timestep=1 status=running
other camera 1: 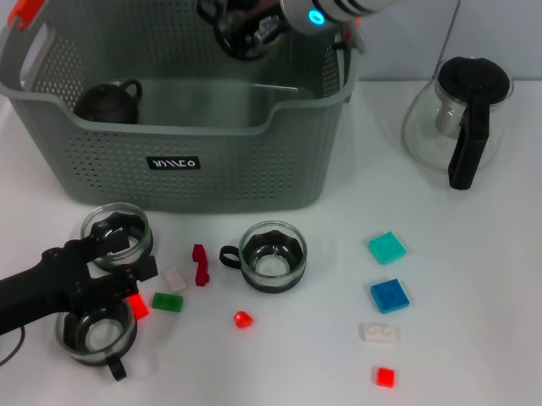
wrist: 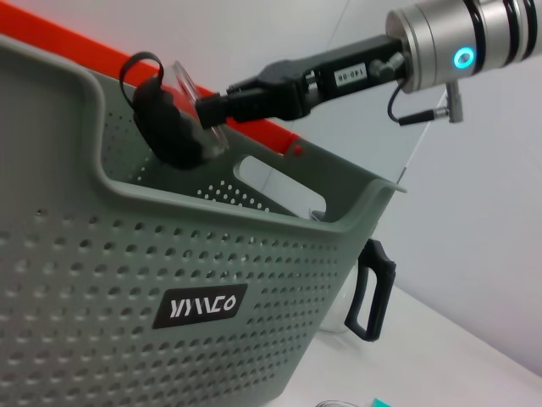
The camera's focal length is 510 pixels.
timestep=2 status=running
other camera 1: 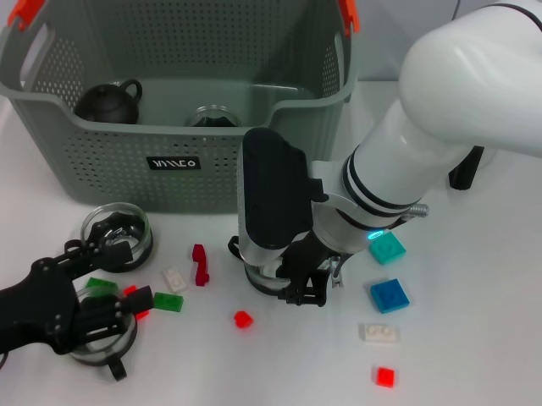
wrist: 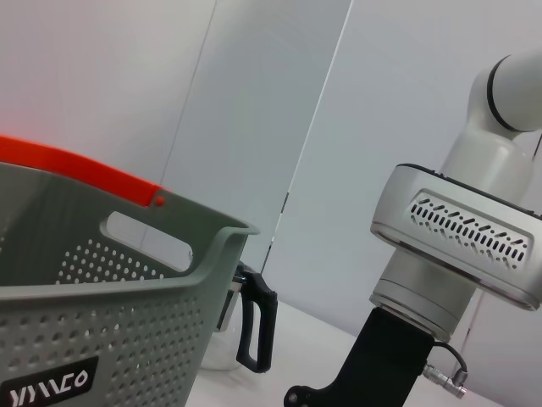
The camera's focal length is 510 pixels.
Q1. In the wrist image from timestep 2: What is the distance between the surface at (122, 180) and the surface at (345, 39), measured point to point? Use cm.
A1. 65 centimetres

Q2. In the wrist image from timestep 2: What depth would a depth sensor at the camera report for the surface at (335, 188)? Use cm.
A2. 99 centimetres

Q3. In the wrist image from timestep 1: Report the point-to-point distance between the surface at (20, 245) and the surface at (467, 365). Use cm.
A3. 68 centimetres

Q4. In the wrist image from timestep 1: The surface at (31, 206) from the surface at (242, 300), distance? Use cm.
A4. 14 centimetres

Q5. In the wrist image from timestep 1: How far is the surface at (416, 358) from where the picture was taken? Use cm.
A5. 65 centimetres

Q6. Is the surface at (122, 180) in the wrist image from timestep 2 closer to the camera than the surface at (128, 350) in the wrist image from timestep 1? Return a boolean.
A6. false

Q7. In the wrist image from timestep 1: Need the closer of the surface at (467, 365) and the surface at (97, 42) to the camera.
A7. the surface at (97, 42)

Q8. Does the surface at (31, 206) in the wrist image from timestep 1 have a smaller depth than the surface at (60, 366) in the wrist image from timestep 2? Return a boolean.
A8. true

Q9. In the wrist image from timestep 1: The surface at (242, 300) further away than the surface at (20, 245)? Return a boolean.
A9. true

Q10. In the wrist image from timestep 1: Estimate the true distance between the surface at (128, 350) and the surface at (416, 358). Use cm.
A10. 50 centimetres

